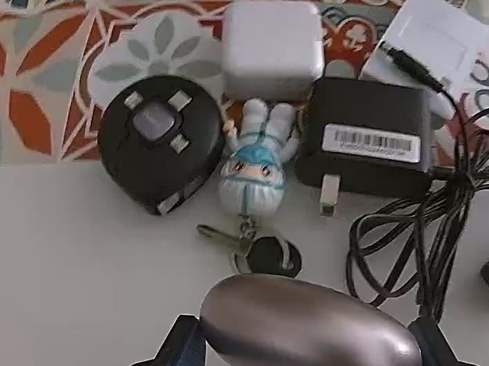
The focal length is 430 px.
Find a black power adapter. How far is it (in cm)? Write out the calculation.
Location: (369, 143)
Opposite edges: (302, 132), (465, 221)
Span in the image = √((465 − 302)² + (221 − 132)²) = 186 px
Physical span ≈ 7.5 cm
Depth = focal length × physical span / span in the image = 430 × 7.5 / 186 = 17.3 cm
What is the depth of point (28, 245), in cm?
16.4
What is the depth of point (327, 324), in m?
0.092
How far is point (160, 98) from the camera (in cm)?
16.0
